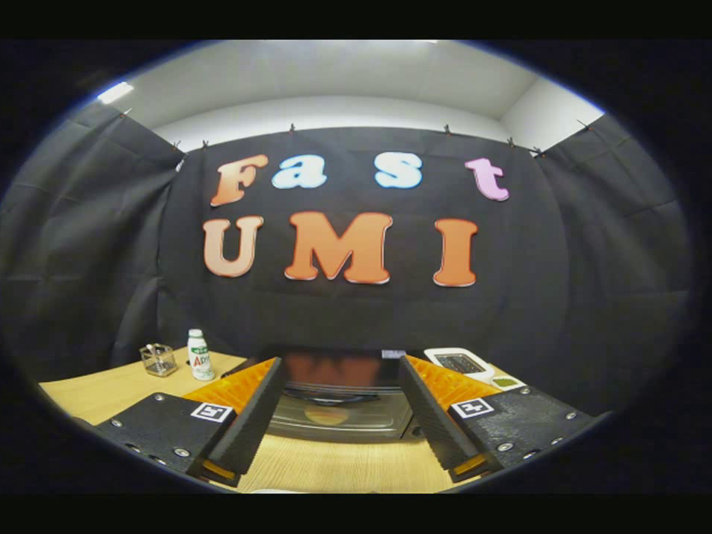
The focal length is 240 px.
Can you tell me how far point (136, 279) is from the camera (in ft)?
2.415

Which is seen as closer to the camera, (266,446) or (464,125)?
(266,446)

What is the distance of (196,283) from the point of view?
2.857ft

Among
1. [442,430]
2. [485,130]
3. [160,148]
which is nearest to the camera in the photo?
[442,430]

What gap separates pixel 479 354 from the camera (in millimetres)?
784

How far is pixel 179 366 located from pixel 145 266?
58.6 cm

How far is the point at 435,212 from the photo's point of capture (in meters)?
0.849

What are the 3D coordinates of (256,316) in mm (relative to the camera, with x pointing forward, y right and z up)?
(845, -373, -212)

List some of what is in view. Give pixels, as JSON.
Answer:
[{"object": "toaster oven", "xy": [340, 404]}]

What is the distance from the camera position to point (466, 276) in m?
0.821

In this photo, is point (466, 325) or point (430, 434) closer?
point (430, 434)

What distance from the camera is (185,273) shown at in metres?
0.874

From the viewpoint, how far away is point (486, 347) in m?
0.786

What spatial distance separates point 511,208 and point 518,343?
2.049 ft

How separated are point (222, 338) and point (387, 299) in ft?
2.242

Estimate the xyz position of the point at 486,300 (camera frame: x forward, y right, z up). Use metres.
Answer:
(0.806, 0.491, -0.135)

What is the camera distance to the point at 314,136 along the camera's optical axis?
0.914 m

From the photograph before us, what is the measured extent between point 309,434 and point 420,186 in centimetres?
92.8
